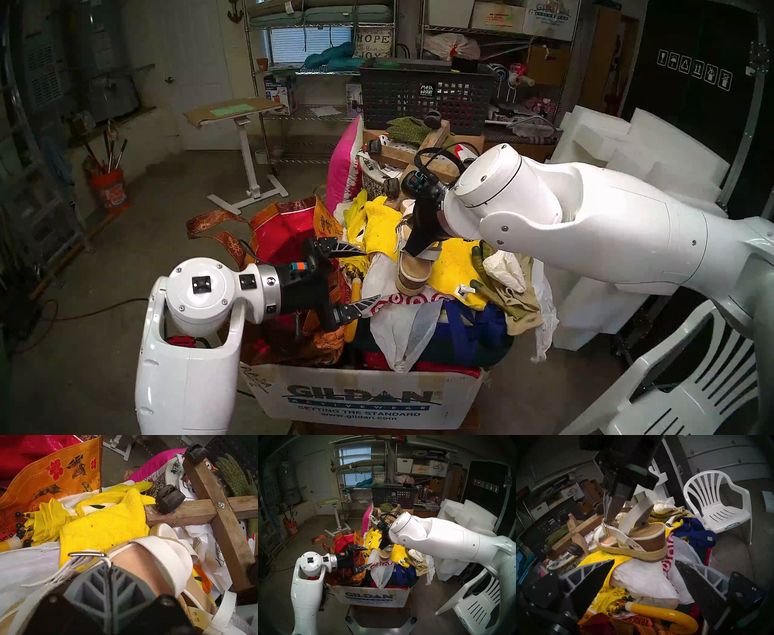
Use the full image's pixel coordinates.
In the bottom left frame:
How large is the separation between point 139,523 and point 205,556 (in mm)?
174

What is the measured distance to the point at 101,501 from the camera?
349mm

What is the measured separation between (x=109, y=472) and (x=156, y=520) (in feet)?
5.250

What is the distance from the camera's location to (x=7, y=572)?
0.514ft

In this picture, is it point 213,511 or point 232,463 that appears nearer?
point 213,511

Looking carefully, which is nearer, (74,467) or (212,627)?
(212,627)

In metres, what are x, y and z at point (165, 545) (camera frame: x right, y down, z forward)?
(0.045, 0.013, 0.205)

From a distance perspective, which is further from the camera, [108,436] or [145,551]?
[108,436]

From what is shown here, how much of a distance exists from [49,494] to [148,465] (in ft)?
2.158

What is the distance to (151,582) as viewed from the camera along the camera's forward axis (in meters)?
0.205

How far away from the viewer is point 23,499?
22.2cm

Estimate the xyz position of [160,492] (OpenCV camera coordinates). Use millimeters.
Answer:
(56, -73, 283)

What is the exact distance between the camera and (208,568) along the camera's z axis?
381mm

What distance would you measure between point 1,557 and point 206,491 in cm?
38.3

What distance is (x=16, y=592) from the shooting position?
157mm

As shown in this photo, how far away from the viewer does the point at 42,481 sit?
249 millimetres

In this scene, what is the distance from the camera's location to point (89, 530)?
231mm
